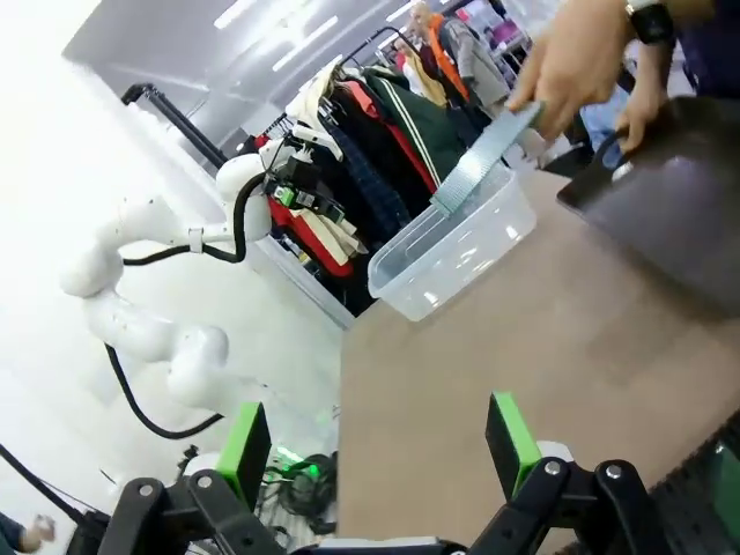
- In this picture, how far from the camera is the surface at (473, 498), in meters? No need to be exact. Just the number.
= 0.38
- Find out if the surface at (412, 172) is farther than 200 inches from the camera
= no
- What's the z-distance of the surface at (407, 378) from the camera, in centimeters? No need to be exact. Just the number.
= 64
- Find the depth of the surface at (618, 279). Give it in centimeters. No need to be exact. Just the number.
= 45
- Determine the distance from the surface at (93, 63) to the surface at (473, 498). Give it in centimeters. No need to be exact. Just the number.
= 266
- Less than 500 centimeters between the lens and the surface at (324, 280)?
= yes
